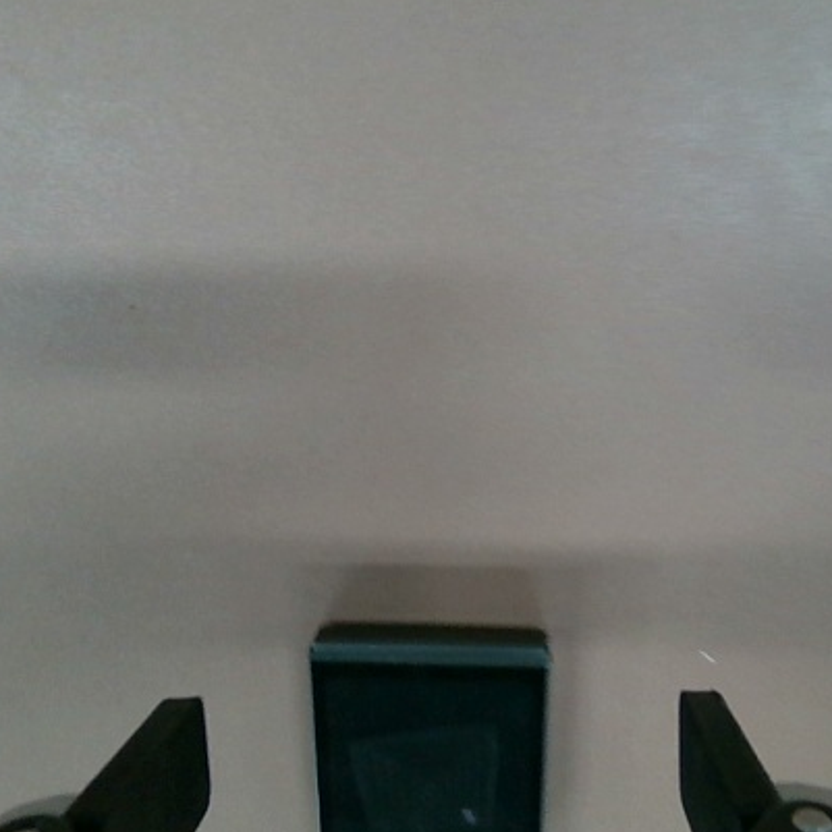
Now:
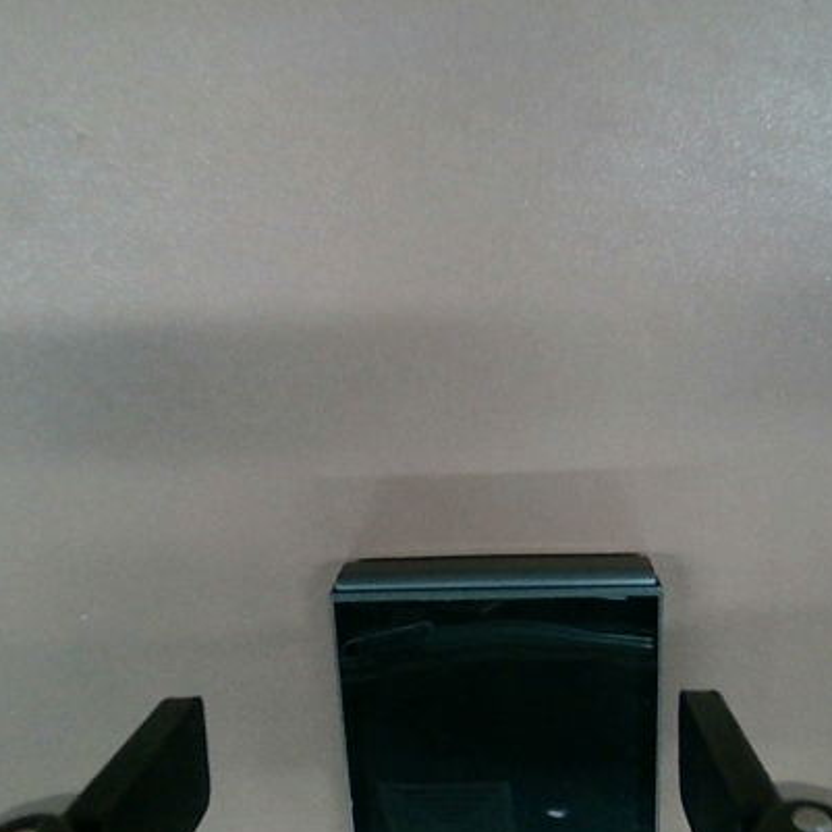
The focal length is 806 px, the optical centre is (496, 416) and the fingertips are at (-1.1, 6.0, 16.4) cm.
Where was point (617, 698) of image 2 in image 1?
[516, 735]
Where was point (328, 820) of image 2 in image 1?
[301, 809]
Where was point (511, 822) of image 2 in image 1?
[436, 820]
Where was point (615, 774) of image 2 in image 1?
[512, 789]
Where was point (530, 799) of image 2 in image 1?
[450, 804]
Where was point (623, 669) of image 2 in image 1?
[520, 716]
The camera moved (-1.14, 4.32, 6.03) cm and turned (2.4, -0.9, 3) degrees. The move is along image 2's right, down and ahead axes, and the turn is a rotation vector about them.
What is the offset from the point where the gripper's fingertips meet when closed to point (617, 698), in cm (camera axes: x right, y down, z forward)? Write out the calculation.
Same point in image 1: (516, 735)
Lens distortion: small
Corrected for the turn = (516, 735) rotated by (-2.4, 0.9, -3) degrees = (547, 773)
Parallax in y = 773 - 698 = 75 px
Pixels from centre = 773 - 416 = 357 px
Depth = (focal length × move down - pixels from centre × move ahead) / parallax = (806 × 4.32 - 357 × 6.03) / 75 = (3481.92 - 2152.71) / 75 = 1329.21 / 75 = 17.7 cm
Right of the camera = (x - centre x) × depth / focal length = (617 - 496) × 17.7 / 806 = 2.7 cm
Down from the camera = (y - centre y) × depth / focal length = (698 - 416) × 17.7 / 806 = 6.2 cm
From the fingertips = (right, down, depth) - fingertips = (2.7, 6.2, 17.7) - (-1.1, 6.0, 16.4) = (3.8, 0.2, 1.3) cm
Between the fingers? maybe
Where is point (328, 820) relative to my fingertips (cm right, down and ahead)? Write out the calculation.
Same point in image 1: (301, 809)
Lens distortion: small
Corrected for the turn = (301, 809) rotated by (-2.4, 0.9, -3) degrees = (332, 860)
Parallax in y = 860 - 820 = 40 px
Pixels from centre = 860 - 416 = 444 px
Depth = (focal length × move down - pixels from centre × move ahead) / parallax = (806 × 4.32 - 444 × 6.03) / 40 = (3481.92 - 2677.32) / 40 = 804.6 / 40 = 20.1 cm
Right of the camera = (x - centre x) × depth / focal length = (328 - 496) × 20.1 / 806 = -4.2 cm
Down from the camera = (y - centre y) × depth / focal length = (820 - 416) × 20.1 / 806 = 10.1 cm
From the fingertips = (right, down, depth) - fingertips = (-4.2, 10.1, 20.1) - (-1.1, 6.0, 16.4) = (-3.1, 4.1, 3.7) cm
Between the fingers? no
